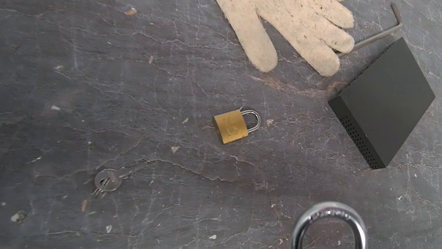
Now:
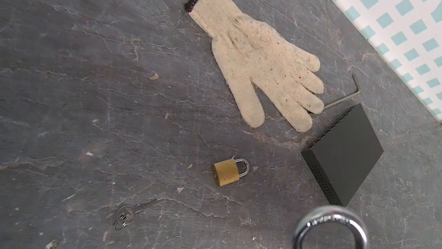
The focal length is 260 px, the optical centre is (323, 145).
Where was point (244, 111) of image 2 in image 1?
[250, 52]
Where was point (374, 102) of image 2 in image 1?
[420, 38]
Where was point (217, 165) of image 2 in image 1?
[217, 117]
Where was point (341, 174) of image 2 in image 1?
[379, 126]
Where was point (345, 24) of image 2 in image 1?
out of view
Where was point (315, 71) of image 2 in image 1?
[342, 0]
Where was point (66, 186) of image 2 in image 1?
[29, 147]
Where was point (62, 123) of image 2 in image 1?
[17, 71]
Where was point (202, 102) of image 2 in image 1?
[196, 42]
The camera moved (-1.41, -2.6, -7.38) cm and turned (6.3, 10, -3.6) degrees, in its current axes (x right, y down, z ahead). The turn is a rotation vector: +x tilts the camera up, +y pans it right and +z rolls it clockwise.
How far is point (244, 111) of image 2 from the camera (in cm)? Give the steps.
Match in image 1: (250, 52)
Lens distortion: small, but non-square pixels can throw off triangulation
Depth by eye ≈ 32.9 cm
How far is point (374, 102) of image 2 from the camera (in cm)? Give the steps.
Match in image 1: (420, 38)
Lens distortion: small, but non-square pixels can throw off triangulation
Depth by eye ≈ 55.9 cm
